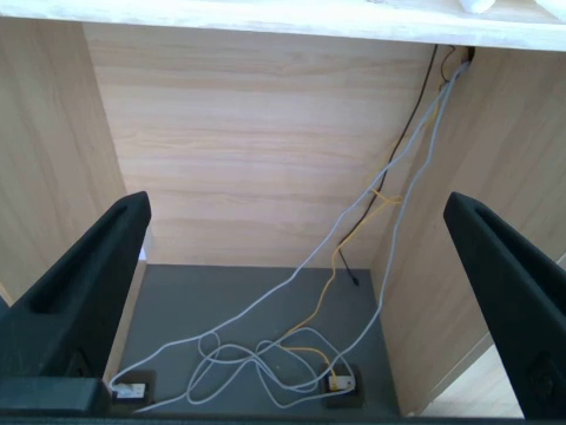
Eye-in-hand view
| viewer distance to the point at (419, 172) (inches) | 38.5 |
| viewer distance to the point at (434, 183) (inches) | 35.7 |
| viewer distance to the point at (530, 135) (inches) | 24.6 |
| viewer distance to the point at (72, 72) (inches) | 29.1 |
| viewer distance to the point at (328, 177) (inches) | 41.2 |
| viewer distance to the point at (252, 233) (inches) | 46.6 |
